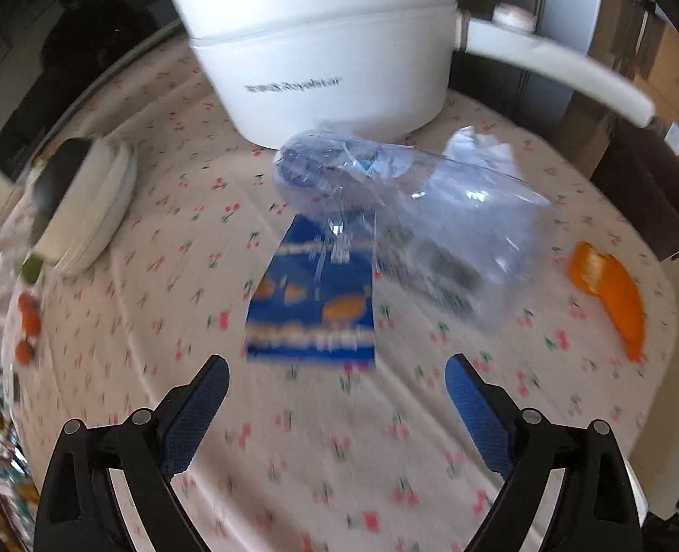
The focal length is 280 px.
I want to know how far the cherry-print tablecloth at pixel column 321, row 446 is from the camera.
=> 5.2in
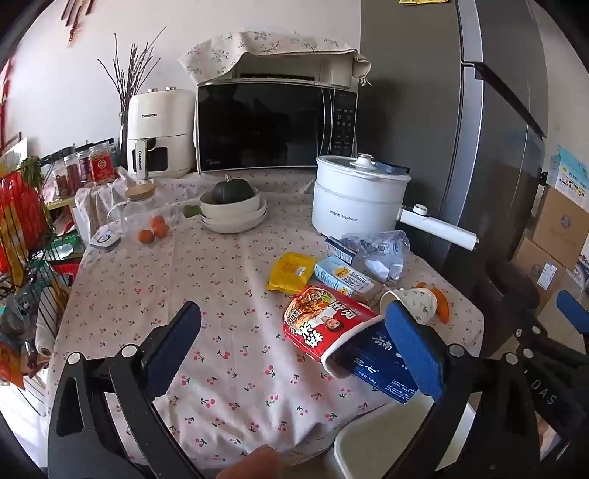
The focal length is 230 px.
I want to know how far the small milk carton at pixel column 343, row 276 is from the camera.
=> 14.6in
